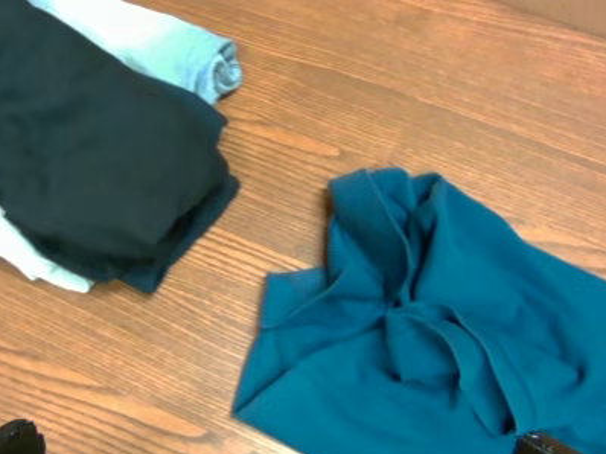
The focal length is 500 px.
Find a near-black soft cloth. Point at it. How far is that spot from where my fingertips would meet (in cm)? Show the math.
Where the fingertips would meet: pixel (275, 450), depth ≈ 9.5 cm
Near-black soft cloth: pixel (67, 137), depth ≈ 37.7 cm
Ahead = object depth - fingertip depth = 37.7 - 9.5 = 28.2 cm
Right of the fingertips ≈ -16.2 cm
Down from the fingertips ≈ -13.9 cm
Distance = sqrt(ahead^2 + right^2 + down^2) = sqrt(28.2^2 + (-16.2)^2 + (-13.9)^2) = 35.4 cm
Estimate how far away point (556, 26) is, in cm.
54.5
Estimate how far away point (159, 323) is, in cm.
41.7
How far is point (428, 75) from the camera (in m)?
0.514
